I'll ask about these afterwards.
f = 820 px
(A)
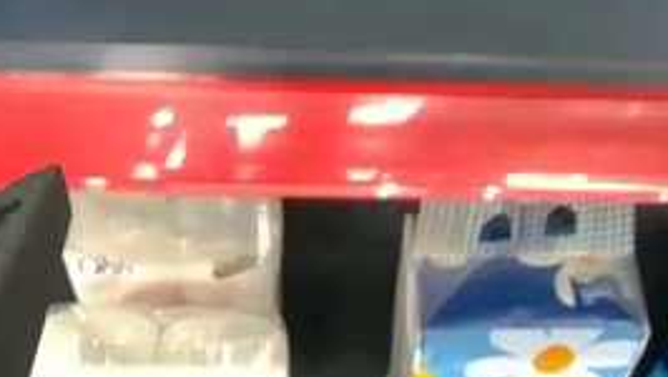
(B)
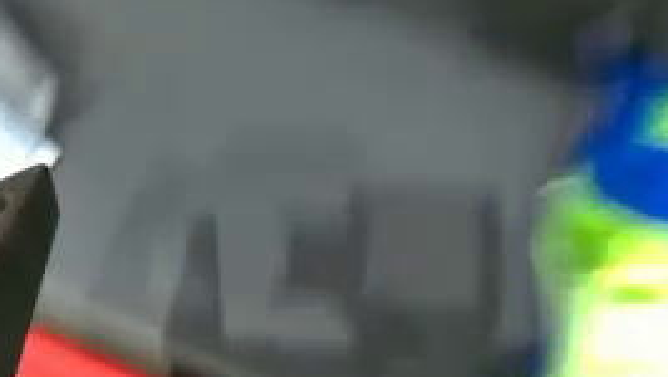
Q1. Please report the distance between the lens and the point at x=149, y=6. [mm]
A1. 281

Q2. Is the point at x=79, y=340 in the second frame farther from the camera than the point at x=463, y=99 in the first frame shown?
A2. No.

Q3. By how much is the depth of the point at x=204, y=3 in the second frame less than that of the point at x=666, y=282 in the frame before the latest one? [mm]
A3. 387

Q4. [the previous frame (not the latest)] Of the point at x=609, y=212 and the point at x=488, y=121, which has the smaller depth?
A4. point at x=488, y=121

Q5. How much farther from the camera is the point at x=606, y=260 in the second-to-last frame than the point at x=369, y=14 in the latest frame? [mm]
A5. 223

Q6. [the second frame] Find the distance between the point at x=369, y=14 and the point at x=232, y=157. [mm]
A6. 70

